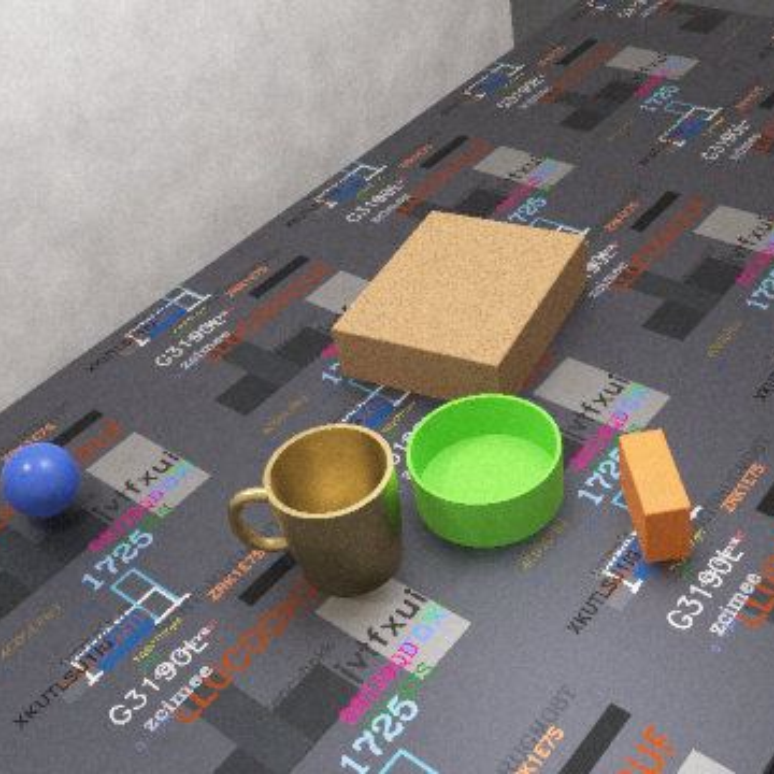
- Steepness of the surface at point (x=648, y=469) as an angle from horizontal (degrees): 0°
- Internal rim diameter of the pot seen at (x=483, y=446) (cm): 10 centimeters
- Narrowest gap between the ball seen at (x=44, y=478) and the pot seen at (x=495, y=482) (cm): 25 centimeters
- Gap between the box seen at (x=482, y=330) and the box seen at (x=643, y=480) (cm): 12 centimeters
